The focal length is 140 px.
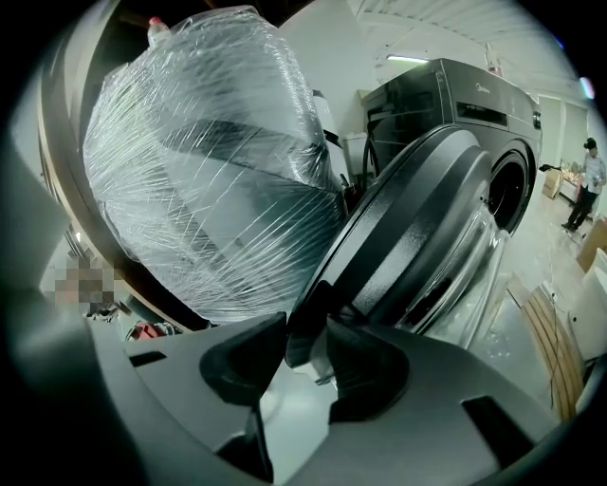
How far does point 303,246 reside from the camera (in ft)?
0.99

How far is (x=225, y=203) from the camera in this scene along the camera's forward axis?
8.81 inches

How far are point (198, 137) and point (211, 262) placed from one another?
246 millimetres

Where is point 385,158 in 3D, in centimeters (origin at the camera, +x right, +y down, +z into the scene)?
(35.3, -38.2, 53.3)

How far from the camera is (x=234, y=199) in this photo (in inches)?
8.82

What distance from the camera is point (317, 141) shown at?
9.72 inches

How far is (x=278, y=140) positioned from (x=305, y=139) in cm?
5.7

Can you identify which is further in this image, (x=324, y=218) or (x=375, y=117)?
(x=375, y=117)

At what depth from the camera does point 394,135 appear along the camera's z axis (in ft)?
1.26

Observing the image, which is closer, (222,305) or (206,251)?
(206,251)

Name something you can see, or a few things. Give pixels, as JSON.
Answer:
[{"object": "dark grey front-loading washing machine", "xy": [446, 96]}]

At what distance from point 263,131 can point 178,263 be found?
348 millimetres

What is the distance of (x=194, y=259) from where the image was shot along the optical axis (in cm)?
27.8

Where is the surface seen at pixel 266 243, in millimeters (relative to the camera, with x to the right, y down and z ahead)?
(-80, -1, 280)

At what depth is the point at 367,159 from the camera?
0.67 metres

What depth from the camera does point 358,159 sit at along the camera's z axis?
3.469ft

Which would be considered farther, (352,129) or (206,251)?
(352,129)

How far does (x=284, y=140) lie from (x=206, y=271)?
1.077 feet
